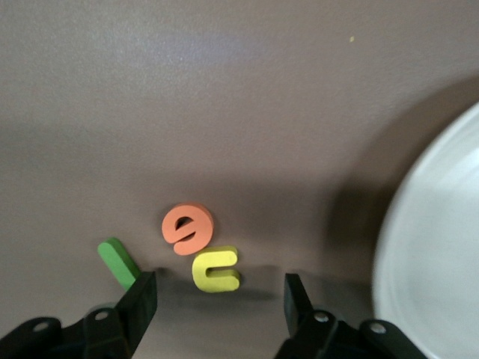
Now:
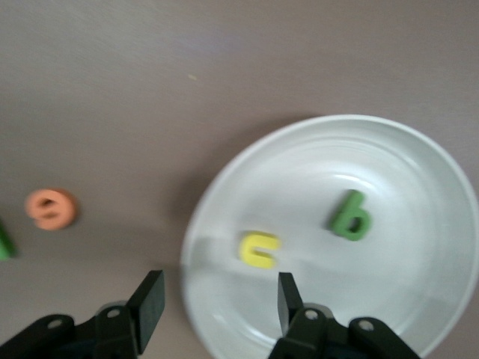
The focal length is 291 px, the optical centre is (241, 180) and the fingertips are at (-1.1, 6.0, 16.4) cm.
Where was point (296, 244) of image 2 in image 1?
out of view
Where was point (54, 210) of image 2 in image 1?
[190, 229]
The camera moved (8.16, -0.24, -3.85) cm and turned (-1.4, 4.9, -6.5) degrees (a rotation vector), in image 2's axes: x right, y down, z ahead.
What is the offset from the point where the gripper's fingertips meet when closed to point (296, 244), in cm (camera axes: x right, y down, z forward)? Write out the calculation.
Same point in image 1: out of view, so can't triangulate
Depth by eye ≈ 20.4 cm
Right of the camera = (x − centre x) × depth ÷ focal length = (296 − 241) × 20.4 ÷ 291 = 3.9 cm
Down from the camera = (y − centre y) × depth ÷ focal length = (244 − 180) × 20.4 ÷ 291 = 4.5 cm
From the fingertips = (right, down, depth) − fingertips = (3.9, 4.5, 20.4) − (-1.1, 6.0, 16.4) = (5.0, -1.5, 4.0) cm
Between the fingers? no
